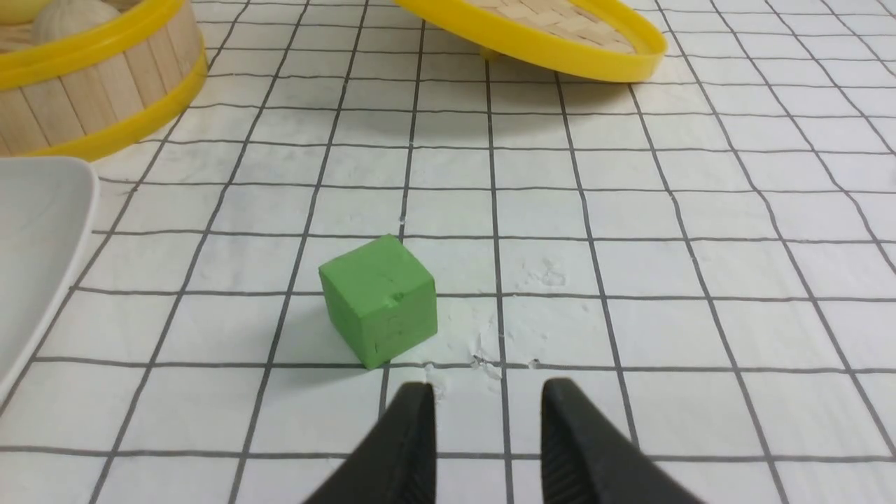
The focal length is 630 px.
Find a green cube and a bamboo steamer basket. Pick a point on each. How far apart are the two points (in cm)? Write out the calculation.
Green cube: at (378, 282), depth ≈ 24.7 cm
Bamboo steamer basket: at (98, 86), depth ≈ 34.6 cm
Offset across the image ≈ 19.4 cm
Depth offset = 34.6 − 24.7 = 9.9 cm
Total distance = √(offset across the image² + depth offset²) = √(19.4² + 9.9²) = 21.8 cm
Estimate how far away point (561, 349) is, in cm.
27.0
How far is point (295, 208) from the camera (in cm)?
33.6
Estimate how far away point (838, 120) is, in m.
0.404
